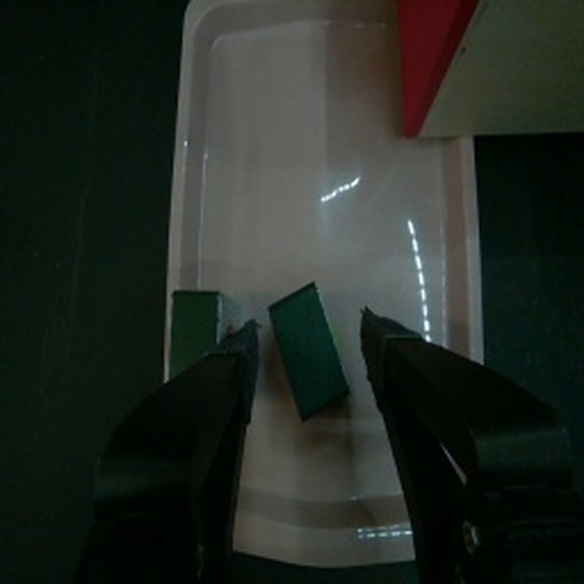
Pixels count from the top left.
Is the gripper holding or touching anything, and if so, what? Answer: Not clearly holding anything; its jaws are open around a green block.
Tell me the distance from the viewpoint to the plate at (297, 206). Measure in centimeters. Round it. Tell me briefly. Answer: The plate at (297, 206) sits about 19 cm away.
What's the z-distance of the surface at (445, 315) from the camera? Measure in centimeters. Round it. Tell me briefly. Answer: Roughly 17 cm.
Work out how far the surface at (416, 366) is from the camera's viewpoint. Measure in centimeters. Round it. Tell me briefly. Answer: About 10 cm.
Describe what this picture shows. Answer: In a dim view from above, a dark gripper's open jaws reach over a pale, shiny tray with two green blocks, with a red and pale boxy object at the top right.
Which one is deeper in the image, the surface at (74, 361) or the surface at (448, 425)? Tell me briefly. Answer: The surface at (74, 361) is the more distant one.
